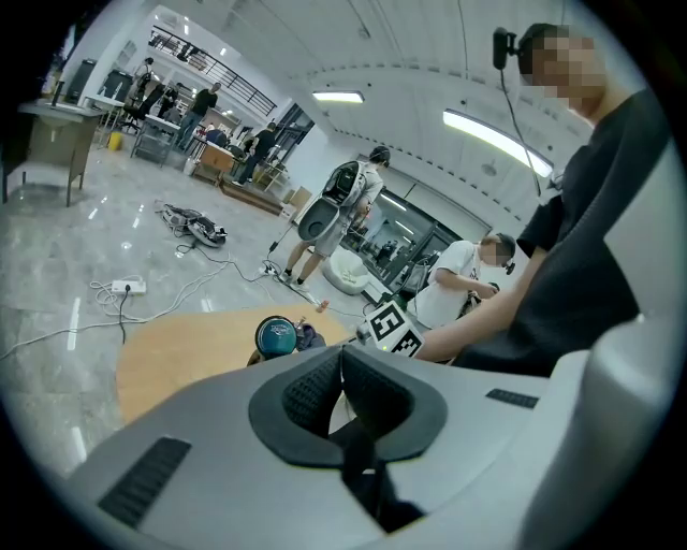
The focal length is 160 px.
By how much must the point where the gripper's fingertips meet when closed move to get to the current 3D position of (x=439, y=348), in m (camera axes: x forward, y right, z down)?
(0.144, 0.170, 0.090)

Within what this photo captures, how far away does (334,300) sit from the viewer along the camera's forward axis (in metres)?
2.213

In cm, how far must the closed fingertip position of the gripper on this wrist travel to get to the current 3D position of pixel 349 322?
194.7

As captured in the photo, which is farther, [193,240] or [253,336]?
[193,240]

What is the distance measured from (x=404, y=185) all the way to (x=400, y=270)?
1.827 metres

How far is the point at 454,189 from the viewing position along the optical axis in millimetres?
2457

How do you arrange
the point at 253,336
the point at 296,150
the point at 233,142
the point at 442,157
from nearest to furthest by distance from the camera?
the point at 253,336, the point at 442,157, the point at 233,142, the point at 296,150

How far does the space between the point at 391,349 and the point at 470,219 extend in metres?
3.346

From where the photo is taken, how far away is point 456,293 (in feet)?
2.858

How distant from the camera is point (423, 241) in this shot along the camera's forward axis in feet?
9.602

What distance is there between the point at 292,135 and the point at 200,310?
20.501ft

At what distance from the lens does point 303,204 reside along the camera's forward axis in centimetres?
410.8

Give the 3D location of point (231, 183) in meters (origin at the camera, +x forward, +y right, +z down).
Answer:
(2.744, -2.314, -1.824)

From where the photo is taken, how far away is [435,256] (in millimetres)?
1119

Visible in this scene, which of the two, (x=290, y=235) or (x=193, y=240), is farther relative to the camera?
(x=290, y=235)

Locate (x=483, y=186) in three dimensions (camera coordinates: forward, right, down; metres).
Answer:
(2.007, 2.357, -1.407)

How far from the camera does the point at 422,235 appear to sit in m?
2.978

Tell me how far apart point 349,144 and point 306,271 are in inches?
149.43

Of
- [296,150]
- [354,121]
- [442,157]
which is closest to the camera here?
[442,157]

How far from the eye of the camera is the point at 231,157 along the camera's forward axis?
247.1 centimetres

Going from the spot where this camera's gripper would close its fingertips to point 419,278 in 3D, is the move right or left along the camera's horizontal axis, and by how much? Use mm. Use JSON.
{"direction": "right", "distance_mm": 537}

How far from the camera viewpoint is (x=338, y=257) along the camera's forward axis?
2.962 metres

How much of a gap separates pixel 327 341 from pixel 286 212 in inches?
151.08

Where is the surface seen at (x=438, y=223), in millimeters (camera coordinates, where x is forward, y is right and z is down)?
(2785, 1848, -896)

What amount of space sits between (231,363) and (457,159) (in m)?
3.362

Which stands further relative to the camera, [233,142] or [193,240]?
[233,142]

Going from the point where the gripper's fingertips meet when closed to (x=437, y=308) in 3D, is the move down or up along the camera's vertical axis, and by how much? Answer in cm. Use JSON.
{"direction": "down", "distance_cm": 18.6}
